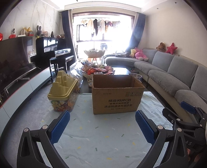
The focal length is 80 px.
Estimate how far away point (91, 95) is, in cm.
51.9
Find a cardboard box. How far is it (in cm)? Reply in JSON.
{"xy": [116, 98], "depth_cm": 32.6}
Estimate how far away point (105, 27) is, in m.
2.630
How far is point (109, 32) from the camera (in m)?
2.846
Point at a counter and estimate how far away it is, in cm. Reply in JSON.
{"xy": [103, 140], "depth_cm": 25.1}
